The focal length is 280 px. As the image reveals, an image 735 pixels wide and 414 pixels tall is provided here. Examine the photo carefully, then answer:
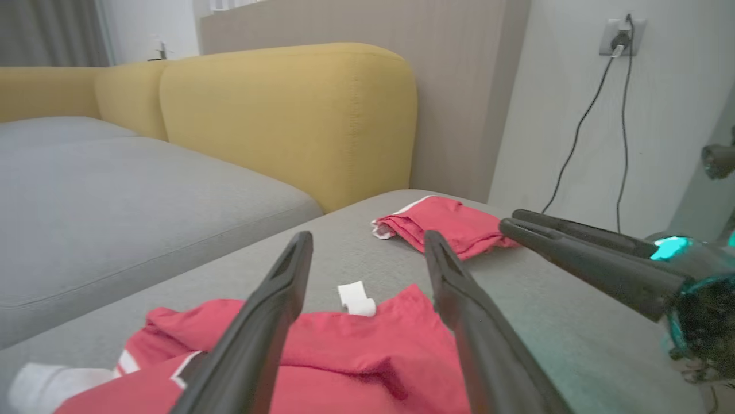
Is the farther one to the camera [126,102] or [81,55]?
[81,55]

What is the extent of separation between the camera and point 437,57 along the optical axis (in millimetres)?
748

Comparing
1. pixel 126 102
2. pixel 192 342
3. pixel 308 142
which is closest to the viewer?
pixel 192 342

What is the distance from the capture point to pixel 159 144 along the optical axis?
1.031 m

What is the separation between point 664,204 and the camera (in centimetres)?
71.8

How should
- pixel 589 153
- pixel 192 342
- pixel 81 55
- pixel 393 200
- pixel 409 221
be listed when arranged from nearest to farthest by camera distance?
pixel 192 342 < pixel 409 221 < pixel 393 200 < pixel 589 153 < pixel 81 55

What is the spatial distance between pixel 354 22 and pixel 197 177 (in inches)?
26.20

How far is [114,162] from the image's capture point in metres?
0.738

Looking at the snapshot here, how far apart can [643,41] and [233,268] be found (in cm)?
101.9

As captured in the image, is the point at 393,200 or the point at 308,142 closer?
the point at 393,200

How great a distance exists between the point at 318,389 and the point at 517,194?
3.212ft

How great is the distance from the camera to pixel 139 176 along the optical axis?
63.0cm

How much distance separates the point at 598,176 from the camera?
2.606ft

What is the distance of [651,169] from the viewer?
2.339ft

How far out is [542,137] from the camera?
2.782 feet

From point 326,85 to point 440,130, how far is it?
1.165 feet

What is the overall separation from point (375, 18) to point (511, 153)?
23.45 inches

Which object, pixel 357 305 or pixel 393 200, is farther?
pixel 393 200

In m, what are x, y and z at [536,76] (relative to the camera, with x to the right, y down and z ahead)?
(0.496, -0.418, 0.806)

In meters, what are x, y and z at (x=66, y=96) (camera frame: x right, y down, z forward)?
(-2.013, -0.818, 1.760)

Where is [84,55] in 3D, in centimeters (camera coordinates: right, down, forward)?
(-256.0, -147.9, 237.1)

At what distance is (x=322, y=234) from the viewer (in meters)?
0.404

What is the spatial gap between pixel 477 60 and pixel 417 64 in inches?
6.59
